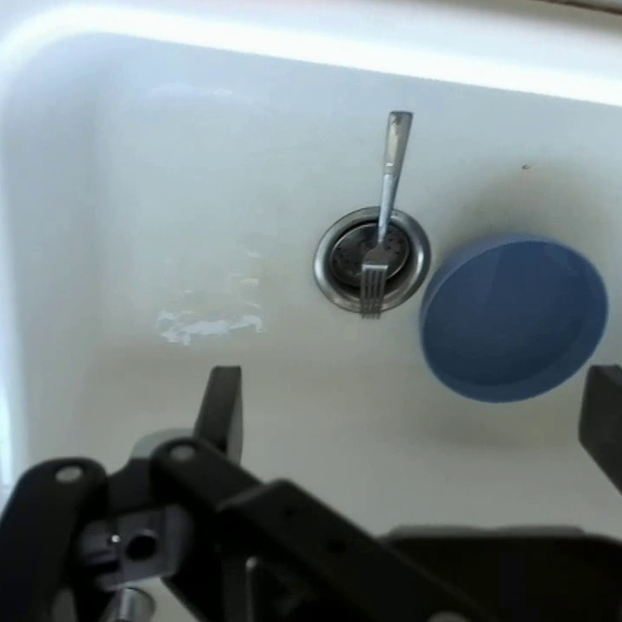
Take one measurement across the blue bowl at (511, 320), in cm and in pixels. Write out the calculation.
Physical size: about 17.7 cm
Edges: (420, 324), (608, 313)
Size in the image = sqrt((608 - 420)^2 + (324 - 313)^2) = 188 px
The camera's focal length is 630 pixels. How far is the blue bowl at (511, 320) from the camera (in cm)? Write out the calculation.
Depth = focal length * physical size / size in the image = 630 * 17.7 / 188 = 59.3 cm
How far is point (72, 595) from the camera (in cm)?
8.8
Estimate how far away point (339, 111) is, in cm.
54.8
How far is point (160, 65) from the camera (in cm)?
50.6
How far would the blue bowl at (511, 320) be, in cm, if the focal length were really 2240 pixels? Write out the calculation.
Depth = focal length * physical size / size in the image = 2240 * 17.7 / 188 = 210.9 cm
